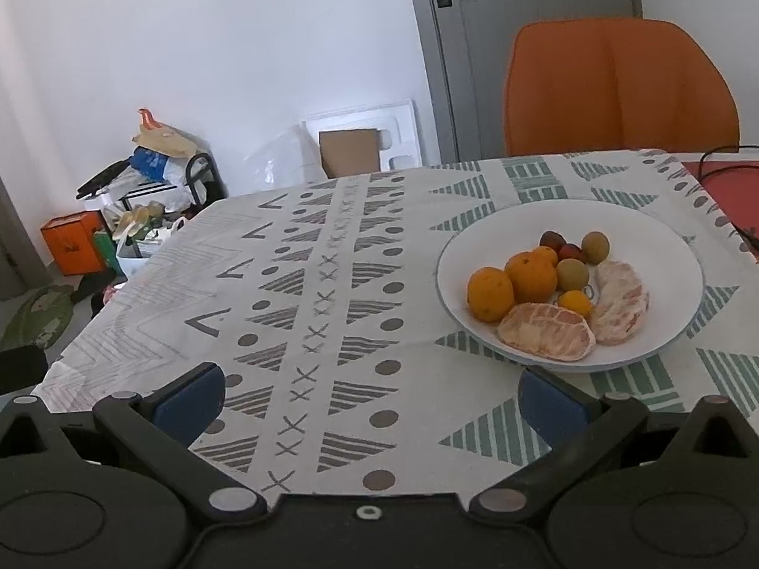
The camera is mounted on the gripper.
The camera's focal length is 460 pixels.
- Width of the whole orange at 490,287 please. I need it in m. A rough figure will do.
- Just about 0.03 m.
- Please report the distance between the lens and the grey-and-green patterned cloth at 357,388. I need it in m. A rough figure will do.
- Close to 0.31 m.
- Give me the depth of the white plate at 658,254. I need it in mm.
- 316 mm, roughly.
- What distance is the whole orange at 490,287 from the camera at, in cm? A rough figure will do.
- Approximately 31 cm.
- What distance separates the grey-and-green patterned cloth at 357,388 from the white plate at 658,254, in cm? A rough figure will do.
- It comes to 26 cm.
